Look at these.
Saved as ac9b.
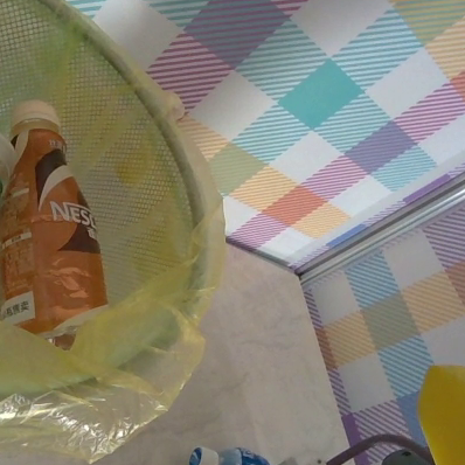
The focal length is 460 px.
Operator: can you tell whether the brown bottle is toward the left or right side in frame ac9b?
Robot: Left.
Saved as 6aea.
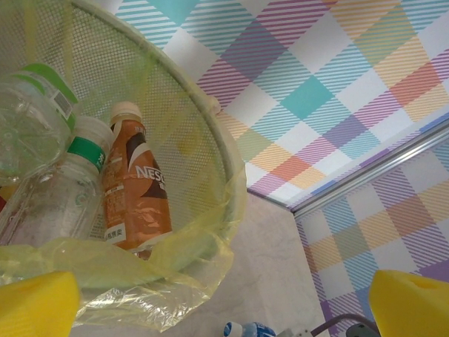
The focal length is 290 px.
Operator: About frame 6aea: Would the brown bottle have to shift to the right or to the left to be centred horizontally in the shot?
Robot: Right.
